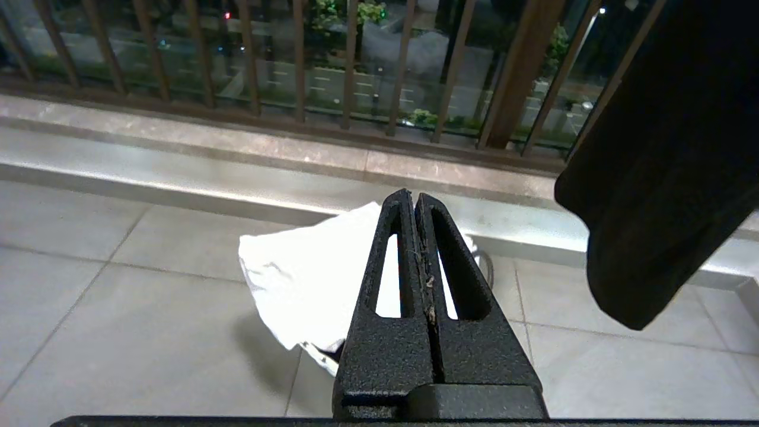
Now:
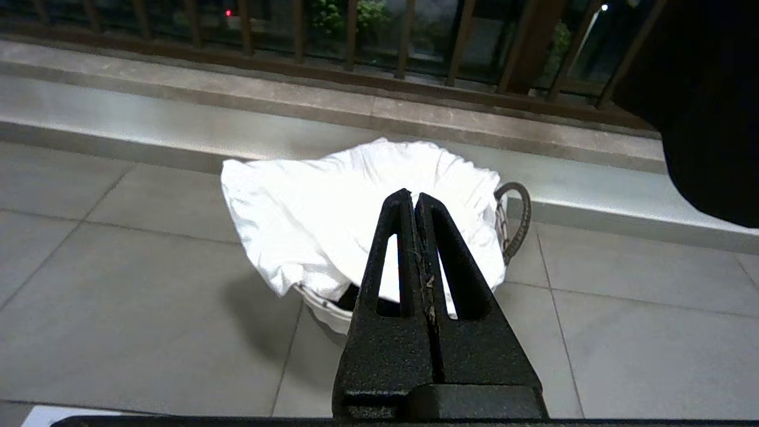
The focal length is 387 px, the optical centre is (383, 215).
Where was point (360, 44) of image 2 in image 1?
[355, 102]
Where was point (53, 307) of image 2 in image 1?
[87, 344]
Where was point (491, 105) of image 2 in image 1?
[472, 159]
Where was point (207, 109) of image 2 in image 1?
[218, 160]
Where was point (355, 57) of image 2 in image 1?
[351, 113]
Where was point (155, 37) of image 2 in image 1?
[172, 97]
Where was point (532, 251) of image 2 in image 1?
[510, 286]
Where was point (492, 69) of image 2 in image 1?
[474, 122]
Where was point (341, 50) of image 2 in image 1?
[339, 106]
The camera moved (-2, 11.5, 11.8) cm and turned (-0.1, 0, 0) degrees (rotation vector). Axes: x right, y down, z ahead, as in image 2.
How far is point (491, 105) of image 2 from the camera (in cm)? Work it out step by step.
Same point in image 1: (472, 159)
Lens distortion: small
Corrected for the turn = (472, 159) rotated by (0.1, 0, 0) degrees = (472, 158)
Disparity in y = 158 - 105 = 53 px
Pixels from centre = 158 - 215 = -57 px
Depth = (focal length · move down - pixels from centre · move ahead) / disparity = (387 · 11.5 - (-57) · 11.8) / 53 = (4450.5 - (-672.6)) / 53 = 5123.1 / 53 = 96.7 cm
